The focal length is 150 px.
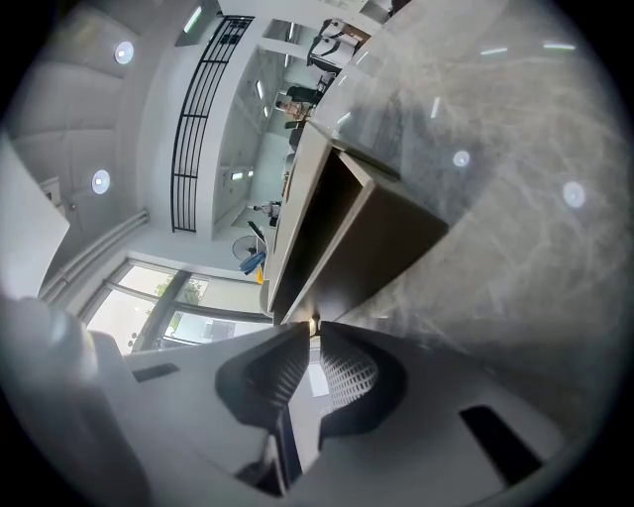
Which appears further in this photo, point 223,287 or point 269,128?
point 269,128

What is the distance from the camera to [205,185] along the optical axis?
116.85 inches

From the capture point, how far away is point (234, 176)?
410.1cm

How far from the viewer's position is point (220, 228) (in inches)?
171.19

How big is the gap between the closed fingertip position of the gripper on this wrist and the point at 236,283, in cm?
365.8

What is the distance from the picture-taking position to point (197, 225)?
11.061 feet

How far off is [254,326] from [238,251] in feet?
4.840

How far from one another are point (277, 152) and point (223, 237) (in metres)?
4.458

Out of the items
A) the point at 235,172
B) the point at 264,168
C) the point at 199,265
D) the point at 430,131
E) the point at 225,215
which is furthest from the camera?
the point at 264,168

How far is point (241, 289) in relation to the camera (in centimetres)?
306.9

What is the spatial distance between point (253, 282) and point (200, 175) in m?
2.911

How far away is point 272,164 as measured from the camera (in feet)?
19.865

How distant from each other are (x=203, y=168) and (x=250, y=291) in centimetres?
311.3

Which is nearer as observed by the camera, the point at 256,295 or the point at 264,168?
the point at 256,295

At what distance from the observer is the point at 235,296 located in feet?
9.388

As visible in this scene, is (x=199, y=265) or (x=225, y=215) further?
(x=225, y=215)

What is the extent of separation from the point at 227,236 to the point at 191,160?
2.316 metres

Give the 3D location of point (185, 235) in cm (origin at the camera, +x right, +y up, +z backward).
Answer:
(-375.4, 42.9, -340.1)

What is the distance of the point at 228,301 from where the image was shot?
2693 millimetres

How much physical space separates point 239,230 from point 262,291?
4.786m

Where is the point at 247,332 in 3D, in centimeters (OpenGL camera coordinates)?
(-125.7, -144.2, -229.5)

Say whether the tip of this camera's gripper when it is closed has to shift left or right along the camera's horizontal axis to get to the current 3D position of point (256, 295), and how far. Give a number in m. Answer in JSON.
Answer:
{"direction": "left", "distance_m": 1.369}

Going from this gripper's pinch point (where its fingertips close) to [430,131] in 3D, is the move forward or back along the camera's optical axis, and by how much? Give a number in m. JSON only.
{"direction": "back", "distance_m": 0.042}

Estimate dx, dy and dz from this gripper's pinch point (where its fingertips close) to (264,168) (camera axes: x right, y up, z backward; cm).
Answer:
(-245.7, 373.1, -593.7)

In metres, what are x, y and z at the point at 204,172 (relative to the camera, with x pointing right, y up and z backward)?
(-2.712, 1.846, -2.814)

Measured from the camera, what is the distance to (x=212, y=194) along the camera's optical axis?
3.114 metres

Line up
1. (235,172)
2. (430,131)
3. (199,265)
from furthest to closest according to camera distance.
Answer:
(235,172), (199,265), (430,131)
